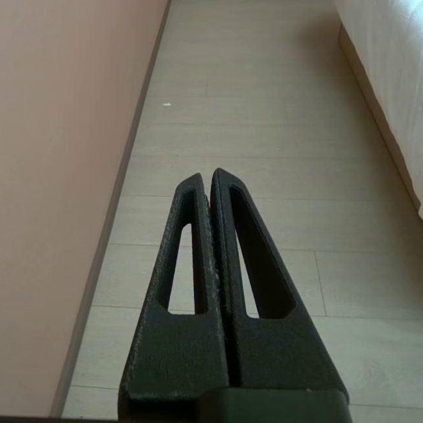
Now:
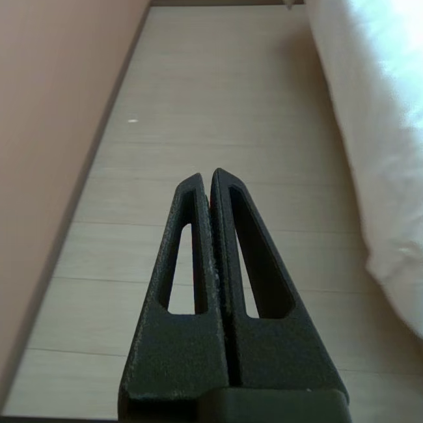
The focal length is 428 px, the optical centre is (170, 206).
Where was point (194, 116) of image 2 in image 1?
[225, 99]
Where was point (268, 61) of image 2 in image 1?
[291, 48]
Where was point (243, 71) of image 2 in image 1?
[268, 58]
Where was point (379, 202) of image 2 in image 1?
out of view
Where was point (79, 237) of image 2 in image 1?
[128, 208]
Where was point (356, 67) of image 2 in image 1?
[398, 38]
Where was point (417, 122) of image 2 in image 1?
out of view
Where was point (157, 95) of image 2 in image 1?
[187, 81]
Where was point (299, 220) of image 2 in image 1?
[334, 190]
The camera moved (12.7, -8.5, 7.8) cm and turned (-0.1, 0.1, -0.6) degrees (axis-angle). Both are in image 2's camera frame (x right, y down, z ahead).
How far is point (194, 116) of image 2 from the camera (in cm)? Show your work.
Match in image 1: (225, 99)
Lens distortion: small
With the camera's turn undone = (225, 99) rotated by (0.1, -0.1, 0.6) degrees = (225, 99)
Parallax in x = 225 − 194 = 31 px
Pixels from centre = 225 − 170 = 55 px
Depth = (focal length × move right − pixels from centre × move ahead) / parallax = (428 × 12.7 − 55 × 7.8) / 31 = (5435.6 − 429) / 31 = 5006.6 / 31 = 161.5 cm
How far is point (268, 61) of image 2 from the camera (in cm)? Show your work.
Match in image 1: (291, 48)
Lens distortion: small
With the camera's turn undone = (291, 48) rotated by (0.1, -0.1, 0.6) degrees = (292, 49)
Parallax in x = 292 − 268 = 24 px
Pixels from centre = 292 − 170 = 122 px
Depth = (focal length × move right − pixels from centre × move ahead) / parallax = (428 × 12.7 − 122 × 7.8) / 24 = (5435.6 − 951.6) / 24 = 4484 / 24 = 186.8 cm
